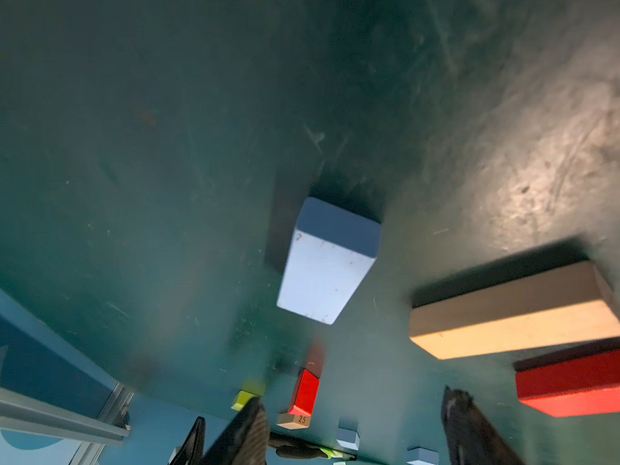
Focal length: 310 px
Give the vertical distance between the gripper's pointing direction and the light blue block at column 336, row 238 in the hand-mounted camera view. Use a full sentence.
To line the gripper up with the light blue block at column 336, row 238 in its own frame, it must move 4.7 centimeters up.
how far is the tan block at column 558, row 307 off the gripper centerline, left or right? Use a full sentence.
To line the gripper up with the tan block at column 558, row 307, it needs to move 6.4 centimeters right.
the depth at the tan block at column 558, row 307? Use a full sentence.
The camera is separated from the tan block at column 558, row 307 by 10.0 centimeters.
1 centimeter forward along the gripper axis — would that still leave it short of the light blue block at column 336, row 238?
Yes.
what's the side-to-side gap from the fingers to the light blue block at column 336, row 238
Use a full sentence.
I need to move sideways to line up with the light blue block at column 336, row 238, and the move is 0.9 centimeters left.
